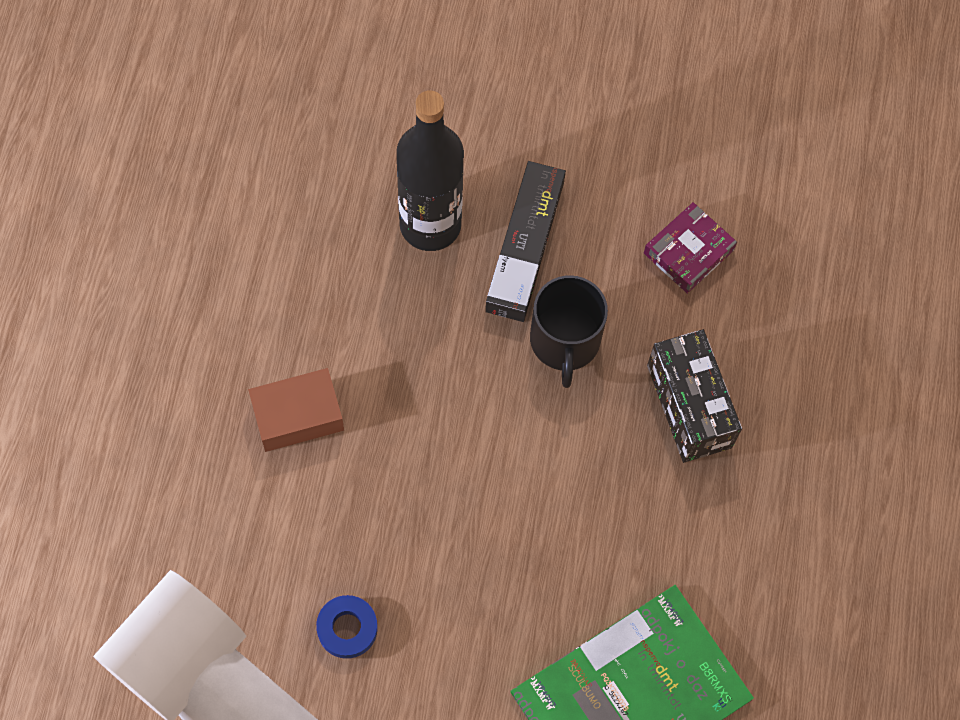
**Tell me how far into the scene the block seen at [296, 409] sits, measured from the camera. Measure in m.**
about 2.02 m

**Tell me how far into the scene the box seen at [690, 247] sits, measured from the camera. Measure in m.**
about 2.12 m

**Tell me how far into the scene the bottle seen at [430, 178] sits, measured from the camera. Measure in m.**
about 1.96 m

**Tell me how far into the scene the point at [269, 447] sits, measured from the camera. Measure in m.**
about 2.04 m

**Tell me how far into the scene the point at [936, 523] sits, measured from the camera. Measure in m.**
about 2.04 m

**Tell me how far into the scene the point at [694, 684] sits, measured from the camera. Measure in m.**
about 1.95 m

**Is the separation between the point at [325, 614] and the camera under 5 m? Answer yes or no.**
yes

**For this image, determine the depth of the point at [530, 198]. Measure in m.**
about 2.13 m

